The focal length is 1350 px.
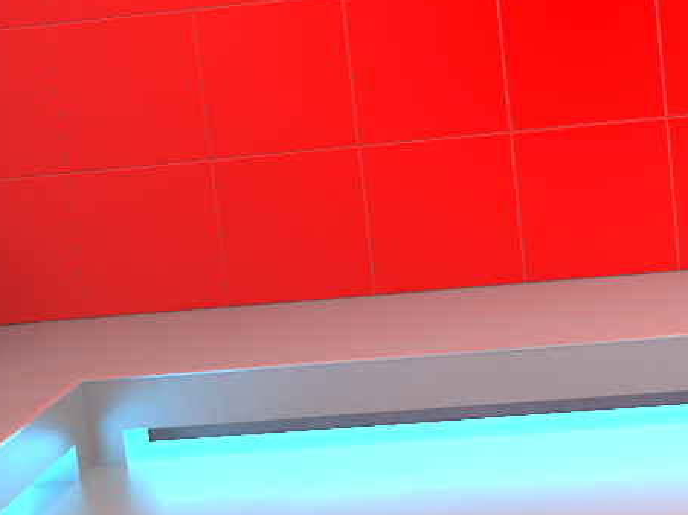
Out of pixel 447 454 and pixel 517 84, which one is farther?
pixel 517 84

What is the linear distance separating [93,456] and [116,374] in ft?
0.78

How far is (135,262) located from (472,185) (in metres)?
1.17

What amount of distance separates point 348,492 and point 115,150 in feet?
5.43

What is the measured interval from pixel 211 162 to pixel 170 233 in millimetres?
283

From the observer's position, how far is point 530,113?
4.30 meters

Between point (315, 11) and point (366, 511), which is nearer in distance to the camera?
point (366, 511)

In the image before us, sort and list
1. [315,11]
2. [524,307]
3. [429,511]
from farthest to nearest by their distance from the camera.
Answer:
[315,11] > [524,307] > [429,511]

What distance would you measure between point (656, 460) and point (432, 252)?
128cm

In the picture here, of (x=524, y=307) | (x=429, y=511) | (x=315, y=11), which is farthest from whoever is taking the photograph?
(x=315, y=11)

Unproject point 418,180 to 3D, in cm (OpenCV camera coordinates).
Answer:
(24, -25, 441)

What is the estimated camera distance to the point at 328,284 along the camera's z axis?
4.53 metres

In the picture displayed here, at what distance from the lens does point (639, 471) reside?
10.9 feet

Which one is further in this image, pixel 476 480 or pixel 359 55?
pixel 359 55

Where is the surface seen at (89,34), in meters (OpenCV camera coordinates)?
(-0.84, -0.74, 4.51)

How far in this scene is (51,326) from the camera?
4644mm

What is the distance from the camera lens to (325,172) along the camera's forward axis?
14.6 feet

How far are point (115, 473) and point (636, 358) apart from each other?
1.46 meters

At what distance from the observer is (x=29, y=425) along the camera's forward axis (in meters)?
3.54

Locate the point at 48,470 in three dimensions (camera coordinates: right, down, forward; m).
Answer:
(-0.80, 0.58, 3.84)

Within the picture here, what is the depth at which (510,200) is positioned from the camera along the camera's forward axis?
437 centimetres

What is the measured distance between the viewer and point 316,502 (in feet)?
11.2

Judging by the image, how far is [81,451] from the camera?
3851 mm
